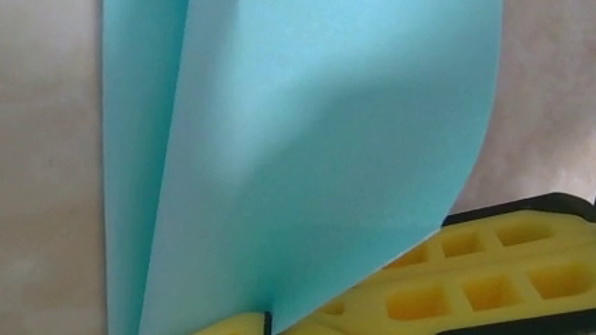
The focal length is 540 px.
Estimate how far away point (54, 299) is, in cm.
8.3
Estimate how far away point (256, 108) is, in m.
0.072
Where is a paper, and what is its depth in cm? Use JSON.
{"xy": [336, 58], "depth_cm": 7.1}
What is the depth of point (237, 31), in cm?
7.0
